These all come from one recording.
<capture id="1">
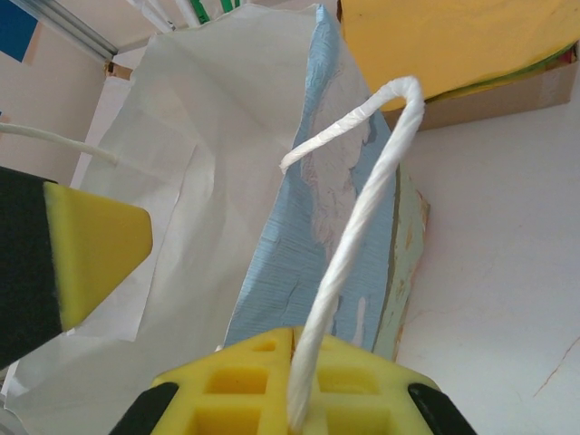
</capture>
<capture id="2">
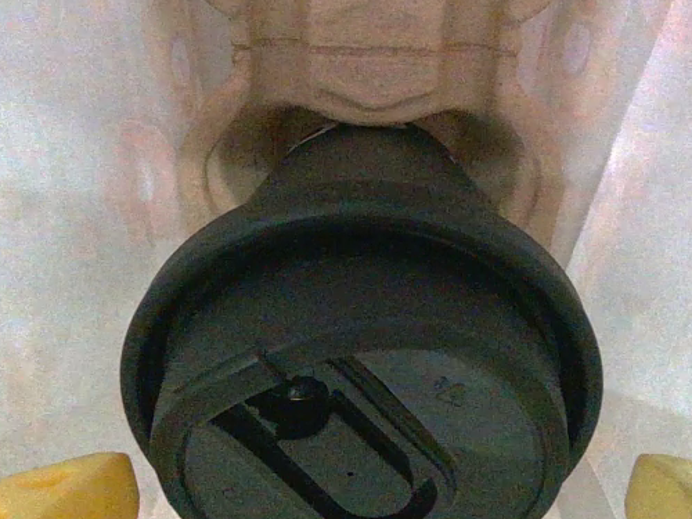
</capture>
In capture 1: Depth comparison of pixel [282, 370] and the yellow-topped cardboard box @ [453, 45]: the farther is the yellow-topped cardboard box @ [453, 45].
